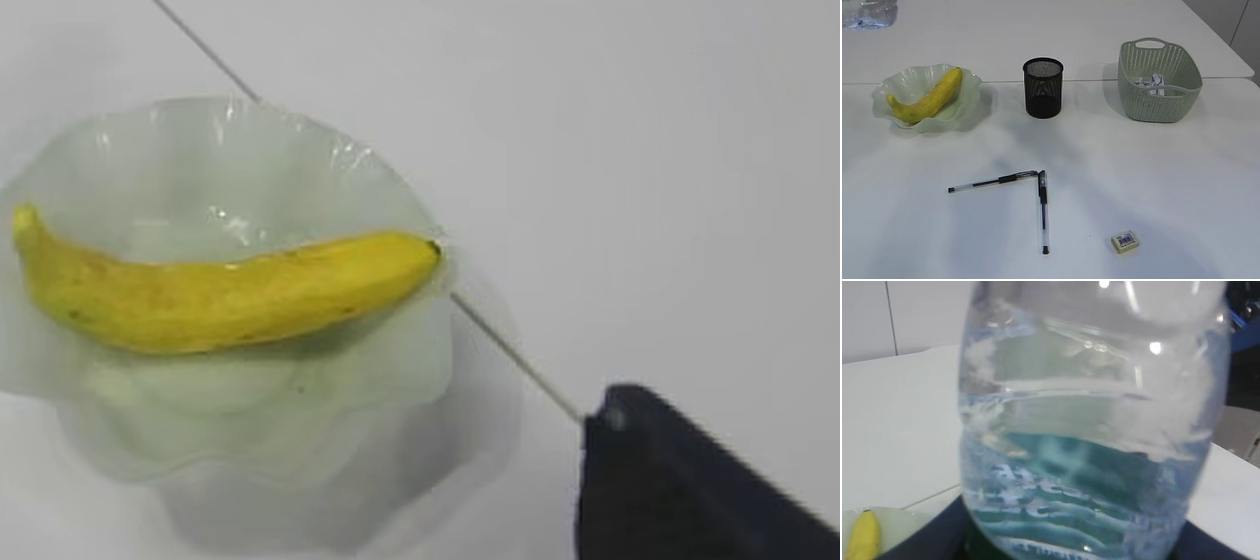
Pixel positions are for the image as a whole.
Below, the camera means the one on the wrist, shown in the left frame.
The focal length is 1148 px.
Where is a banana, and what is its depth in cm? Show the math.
Position in the image: (224, 282)
Edges: (24, 276), (396, 302)
Apparent size = √((396 − 24)² + (302 − 276)²) = 373 px
Real size ≈ 16.1 cm
Distance from the camera = focal length × real size ÷ apparent size = 1148 × 16.1 ÷ 373 = 49.6 cm
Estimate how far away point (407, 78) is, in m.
0.681
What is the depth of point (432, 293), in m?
0.505
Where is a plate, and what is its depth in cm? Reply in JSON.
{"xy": [238, 423], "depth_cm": 49.0}
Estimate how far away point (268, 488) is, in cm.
49.6
